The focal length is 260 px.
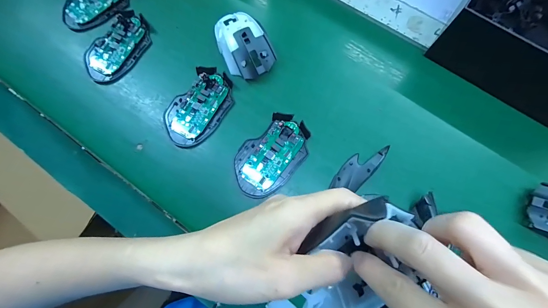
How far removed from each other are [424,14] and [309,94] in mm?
218

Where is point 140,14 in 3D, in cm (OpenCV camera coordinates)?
(-20.1, -21.1, 39.7)

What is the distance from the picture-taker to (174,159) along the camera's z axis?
1.158ft

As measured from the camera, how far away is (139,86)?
381 millimetres

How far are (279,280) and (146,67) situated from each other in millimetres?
366

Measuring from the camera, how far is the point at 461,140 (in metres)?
0.343

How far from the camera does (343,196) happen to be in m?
0.179

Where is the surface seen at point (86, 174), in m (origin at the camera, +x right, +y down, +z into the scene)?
(-0.246, 0.027, 0.345)

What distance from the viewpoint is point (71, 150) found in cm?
35.5

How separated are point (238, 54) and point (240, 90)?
0.160 ft

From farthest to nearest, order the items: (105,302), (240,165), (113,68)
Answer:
(105,302) > (113,68) > (240,165)

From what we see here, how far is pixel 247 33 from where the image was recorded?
354 mm

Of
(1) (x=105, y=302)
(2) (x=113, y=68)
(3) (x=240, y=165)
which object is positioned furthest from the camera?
(1) (x=105, y=302)

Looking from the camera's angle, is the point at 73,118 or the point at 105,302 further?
the point at 105,302

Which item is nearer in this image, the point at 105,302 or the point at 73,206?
the point at 73,206

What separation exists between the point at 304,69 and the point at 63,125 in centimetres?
35.0

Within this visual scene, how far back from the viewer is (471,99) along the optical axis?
1.234ft

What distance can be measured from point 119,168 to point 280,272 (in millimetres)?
302

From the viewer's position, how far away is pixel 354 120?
357 mm

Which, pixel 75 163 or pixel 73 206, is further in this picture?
pixel 73 206

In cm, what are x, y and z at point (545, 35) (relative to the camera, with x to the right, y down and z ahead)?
(38.6, -16.8, 37.4)

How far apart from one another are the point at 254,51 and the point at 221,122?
107 mm

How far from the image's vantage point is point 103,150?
0.362 meters
